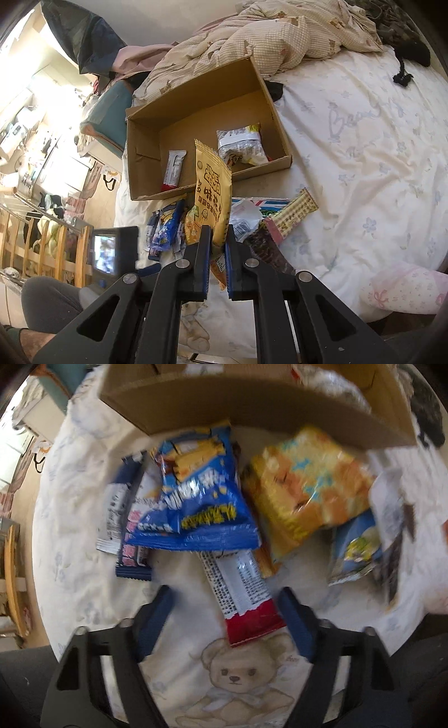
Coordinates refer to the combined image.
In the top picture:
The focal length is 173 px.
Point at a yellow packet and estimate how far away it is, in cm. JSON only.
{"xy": [213, 178], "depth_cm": 10.8}
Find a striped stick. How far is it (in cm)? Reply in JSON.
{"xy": [297, 213], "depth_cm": 20.7}
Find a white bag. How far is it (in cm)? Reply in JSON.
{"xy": [241, 145], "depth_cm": 25.1}
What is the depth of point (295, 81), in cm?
34.7
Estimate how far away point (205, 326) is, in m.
0.20
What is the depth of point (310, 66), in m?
0.35
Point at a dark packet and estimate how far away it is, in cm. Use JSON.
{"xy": [269, 252], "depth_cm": 19.6}
